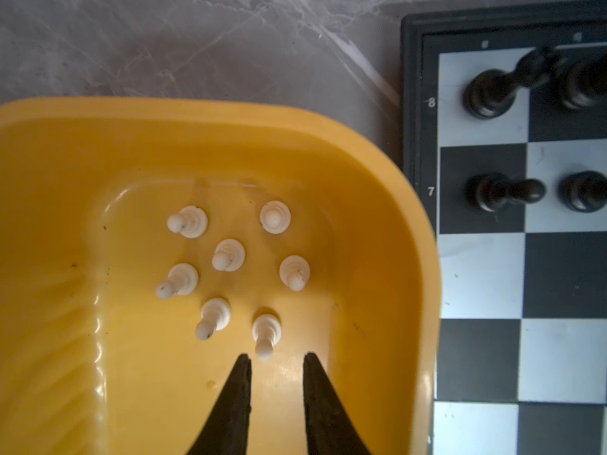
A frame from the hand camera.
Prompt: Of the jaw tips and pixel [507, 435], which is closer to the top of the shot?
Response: the jaw tips

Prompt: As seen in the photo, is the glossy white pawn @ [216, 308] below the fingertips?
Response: no

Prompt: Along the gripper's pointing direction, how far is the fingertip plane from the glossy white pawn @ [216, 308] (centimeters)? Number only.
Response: 3.9

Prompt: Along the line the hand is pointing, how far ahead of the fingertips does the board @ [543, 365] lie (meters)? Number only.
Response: 0.011

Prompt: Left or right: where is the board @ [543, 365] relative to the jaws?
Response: right

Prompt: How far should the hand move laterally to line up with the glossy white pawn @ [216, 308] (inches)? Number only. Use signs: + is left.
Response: 1.2

